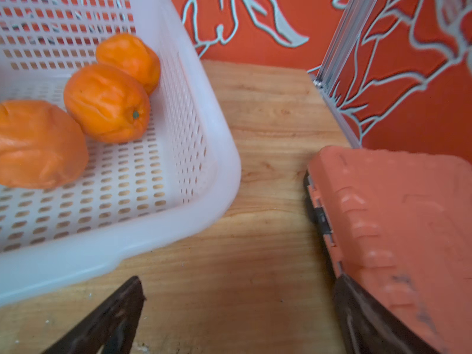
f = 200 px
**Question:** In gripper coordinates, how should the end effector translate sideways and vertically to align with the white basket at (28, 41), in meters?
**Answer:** left by 0.286 m, up by 0.117 m

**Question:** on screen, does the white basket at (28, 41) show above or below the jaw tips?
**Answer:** above

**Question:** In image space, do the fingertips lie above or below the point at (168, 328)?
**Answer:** above

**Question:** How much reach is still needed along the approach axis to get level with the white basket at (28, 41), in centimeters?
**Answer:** 24.5 cm

